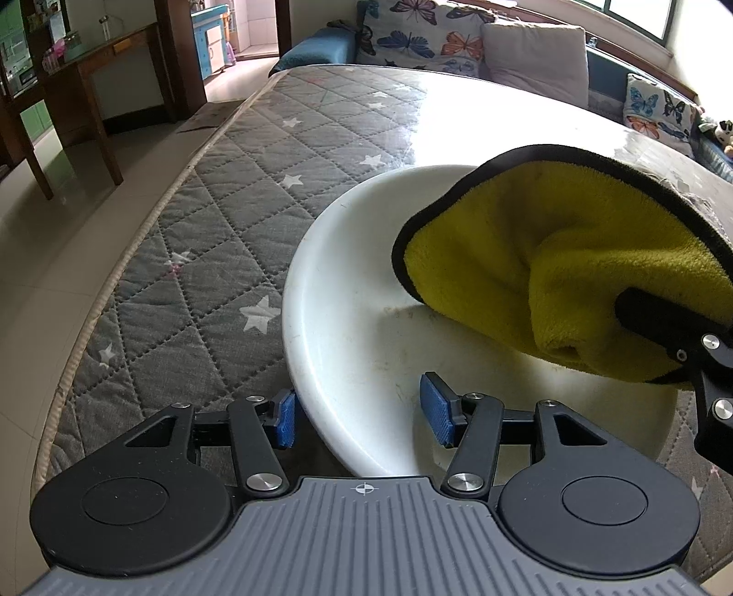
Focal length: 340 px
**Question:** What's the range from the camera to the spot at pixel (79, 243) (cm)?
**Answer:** 116.7 cm.

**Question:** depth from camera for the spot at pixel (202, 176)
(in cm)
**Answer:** 28.3 cm.

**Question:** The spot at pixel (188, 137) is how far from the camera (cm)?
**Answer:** 165.6 cm.

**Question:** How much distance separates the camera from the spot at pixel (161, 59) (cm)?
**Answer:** 143.7 cm.

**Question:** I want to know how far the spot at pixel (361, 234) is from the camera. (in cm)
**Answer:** 19.1 cm.

